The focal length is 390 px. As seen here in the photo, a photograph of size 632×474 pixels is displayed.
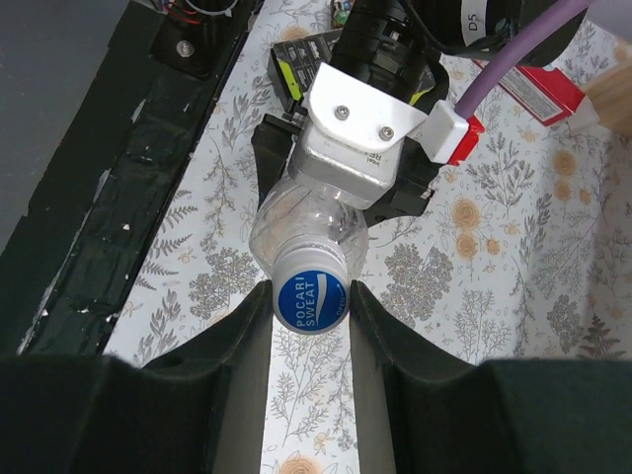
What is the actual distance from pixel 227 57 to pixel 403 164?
0.373 m

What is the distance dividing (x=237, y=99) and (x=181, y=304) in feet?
0.791

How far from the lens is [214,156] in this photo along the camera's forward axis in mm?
435

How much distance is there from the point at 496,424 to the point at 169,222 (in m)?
0.422

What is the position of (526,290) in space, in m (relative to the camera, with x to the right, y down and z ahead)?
(0.275, 0.065, 0.503)

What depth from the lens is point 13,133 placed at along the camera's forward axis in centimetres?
39.5

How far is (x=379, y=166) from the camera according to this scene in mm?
155

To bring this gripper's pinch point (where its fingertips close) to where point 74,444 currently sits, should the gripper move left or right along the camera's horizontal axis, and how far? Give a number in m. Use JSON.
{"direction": "left", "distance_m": 0.018}

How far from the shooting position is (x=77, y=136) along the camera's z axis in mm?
407

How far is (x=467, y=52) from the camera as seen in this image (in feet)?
0.618

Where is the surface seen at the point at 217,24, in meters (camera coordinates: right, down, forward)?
(-0.116, -0.255, 0.451)

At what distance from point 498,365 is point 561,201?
0.599m

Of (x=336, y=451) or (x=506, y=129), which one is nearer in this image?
(x=336, y=451)

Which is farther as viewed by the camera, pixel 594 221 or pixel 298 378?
pixel 594 221

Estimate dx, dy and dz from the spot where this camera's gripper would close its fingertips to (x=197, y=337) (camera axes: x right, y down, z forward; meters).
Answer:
(-0.026, 0.003, -0.060)

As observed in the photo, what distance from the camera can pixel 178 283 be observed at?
410mm

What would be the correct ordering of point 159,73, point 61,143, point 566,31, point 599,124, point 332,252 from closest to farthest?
point 332,252 → point 566,31 → point 61,143 → point 159,73 → point 599,124

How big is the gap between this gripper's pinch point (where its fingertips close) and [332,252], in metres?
0.017

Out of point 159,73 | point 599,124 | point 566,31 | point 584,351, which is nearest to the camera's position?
point 566,31

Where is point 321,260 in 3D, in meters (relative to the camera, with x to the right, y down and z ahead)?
(0.002, 0.007, 0.142)

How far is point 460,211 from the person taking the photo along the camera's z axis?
1.627ft

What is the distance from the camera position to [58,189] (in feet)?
1.299

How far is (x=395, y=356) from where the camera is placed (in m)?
0.078

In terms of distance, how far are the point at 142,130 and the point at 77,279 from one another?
0.172m

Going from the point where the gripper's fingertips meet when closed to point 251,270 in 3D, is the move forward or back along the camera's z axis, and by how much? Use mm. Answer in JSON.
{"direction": "forward", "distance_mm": 279}

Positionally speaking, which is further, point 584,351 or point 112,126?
point 584,351
